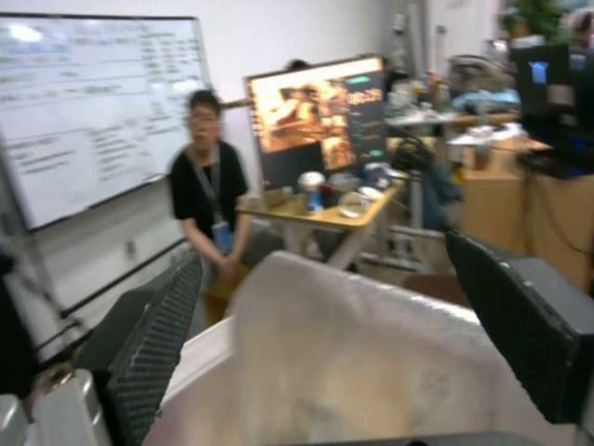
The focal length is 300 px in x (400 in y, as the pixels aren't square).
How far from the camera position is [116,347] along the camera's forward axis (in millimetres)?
72

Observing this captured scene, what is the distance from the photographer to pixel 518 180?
114.4 cm
